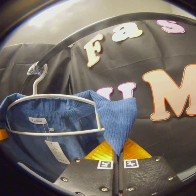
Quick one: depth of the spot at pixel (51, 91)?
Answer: about 0.762 m
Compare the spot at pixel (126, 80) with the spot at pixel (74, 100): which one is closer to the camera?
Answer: the spot at pixel (74, 100)
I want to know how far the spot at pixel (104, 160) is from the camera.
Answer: about 0.063 m
